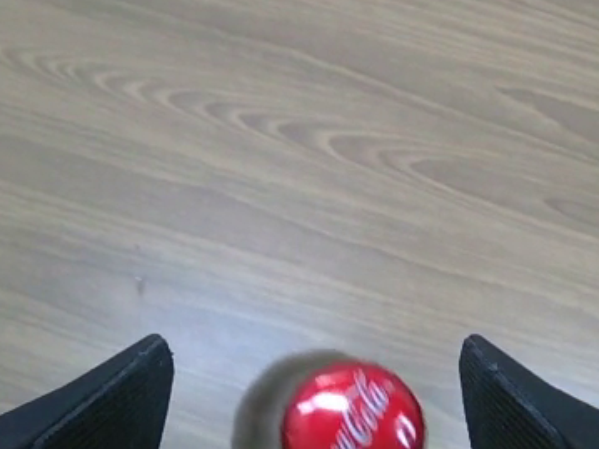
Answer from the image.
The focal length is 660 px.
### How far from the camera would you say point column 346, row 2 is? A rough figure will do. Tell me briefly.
Roughly 485 mm.

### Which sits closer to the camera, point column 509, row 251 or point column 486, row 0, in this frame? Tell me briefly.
Point column 509, row 251, it seems.

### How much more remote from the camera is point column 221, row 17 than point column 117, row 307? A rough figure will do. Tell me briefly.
Something like 71 mm.

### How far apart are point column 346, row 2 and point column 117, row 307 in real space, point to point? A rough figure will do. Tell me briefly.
Best guess: 269 mm.

